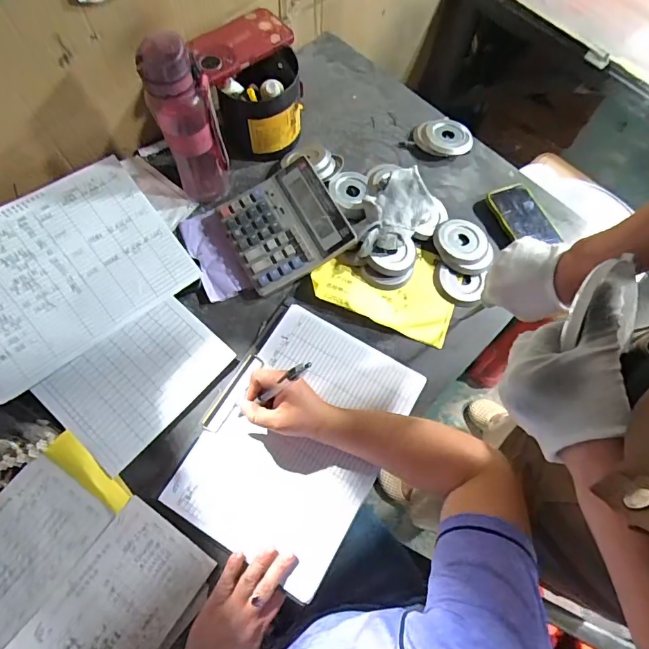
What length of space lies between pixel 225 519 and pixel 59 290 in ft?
1.234

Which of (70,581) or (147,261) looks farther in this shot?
(147,261)

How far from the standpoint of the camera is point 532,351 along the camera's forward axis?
0.315 meters

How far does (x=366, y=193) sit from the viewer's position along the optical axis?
66.9 centimetres

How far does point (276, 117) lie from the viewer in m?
0.662

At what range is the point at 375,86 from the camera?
79.9 centimetres

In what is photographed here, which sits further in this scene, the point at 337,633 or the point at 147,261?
the point at 147,261

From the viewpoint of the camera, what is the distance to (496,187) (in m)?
0.726

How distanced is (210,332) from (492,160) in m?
0.561

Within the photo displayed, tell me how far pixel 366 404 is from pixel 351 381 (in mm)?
36

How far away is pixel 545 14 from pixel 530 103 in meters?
0.226

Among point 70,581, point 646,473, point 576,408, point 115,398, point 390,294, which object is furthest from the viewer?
point 390,294

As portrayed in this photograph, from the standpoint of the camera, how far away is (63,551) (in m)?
0.504

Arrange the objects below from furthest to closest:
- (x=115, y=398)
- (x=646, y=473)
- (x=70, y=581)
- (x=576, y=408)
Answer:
(x=115, y=398)
(x=70, y=581)
(x=576, y=408)
(x=646, y=473)

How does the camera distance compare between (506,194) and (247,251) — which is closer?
(247,251)

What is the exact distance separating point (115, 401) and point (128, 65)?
1.565ft

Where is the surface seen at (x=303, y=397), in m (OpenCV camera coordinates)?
(-0.025, 0.085, 0.508)

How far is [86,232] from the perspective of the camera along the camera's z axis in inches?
24.01

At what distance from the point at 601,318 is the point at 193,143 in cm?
52.1

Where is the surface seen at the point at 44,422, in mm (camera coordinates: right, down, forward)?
(-366, 128, 568)

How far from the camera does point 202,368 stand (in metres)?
0.595

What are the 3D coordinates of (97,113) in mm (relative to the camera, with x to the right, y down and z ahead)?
(-339, -316, 650)

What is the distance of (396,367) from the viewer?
0.591 meters
